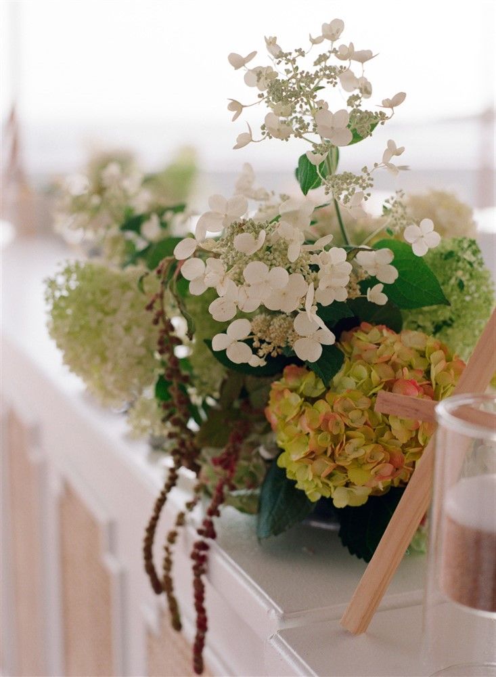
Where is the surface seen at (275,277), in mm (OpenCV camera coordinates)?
(18, -40, 510)

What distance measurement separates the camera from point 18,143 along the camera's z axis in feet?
8.75

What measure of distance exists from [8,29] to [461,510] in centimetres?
270

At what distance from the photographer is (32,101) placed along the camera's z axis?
271 centimetres

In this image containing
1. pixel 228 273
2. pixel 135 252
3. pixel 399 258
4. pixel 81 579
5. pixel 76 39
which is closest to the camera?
pixel 228 273

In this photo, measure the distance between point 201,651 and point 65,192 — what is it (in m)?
0.68

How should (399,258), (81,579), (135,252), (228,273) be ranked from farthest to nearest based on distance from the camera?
(81,579) > (135,252) > (399,258) > (228,273)

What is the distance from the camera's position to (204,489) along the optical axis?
2.63 ft

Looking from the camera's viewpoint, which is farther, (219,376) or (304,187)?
(219,376)

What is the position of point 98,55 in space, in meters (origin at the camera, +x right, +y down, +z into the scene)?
(-0.47, -0.89, 2.43)

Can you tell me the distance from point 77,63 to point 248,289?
2.24 meters

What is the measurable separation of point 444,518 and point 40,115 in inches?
104

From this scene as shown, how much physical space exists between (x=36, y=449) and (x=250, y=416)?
3.07 ft

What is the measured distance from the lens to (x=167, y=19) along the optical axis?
203 cm

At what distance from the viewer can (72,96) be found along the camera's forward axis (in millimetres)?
2643

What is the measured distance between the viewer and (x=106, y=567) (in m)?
1.18

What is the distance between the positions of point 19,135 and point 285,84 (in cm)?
237

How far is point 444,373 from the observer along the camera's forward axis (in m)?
0.59

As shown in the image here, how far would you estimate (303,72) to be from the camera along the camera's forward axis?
535 millimetres

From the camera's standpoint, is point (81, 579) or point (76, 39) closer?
point (81, 579)

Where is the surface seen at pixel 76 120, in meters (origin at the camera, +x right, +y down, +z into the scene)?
(-0.61, -0.77, 2.72)

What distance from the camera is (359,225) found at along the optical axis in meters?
0.80

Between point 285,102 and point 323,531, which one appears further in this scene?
point 323,531
